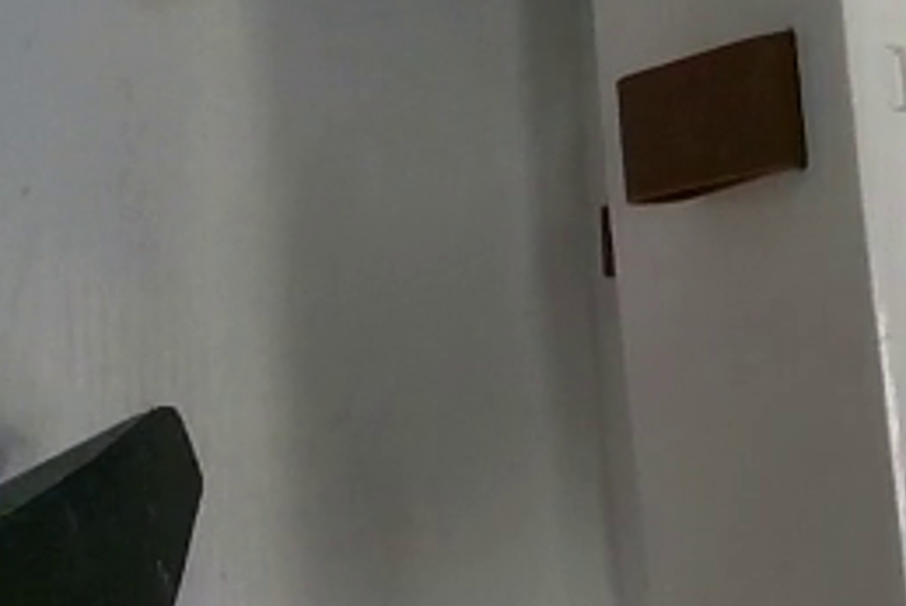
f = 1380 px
(1) Measuring sideways from the brown handle, which edge of the frame, right or left, could a ruler reach only in the longest distance?
Solution: Left.
(2) If we cropped this photo down to only its left half, would the brown handle still be in it?
Solution: No.
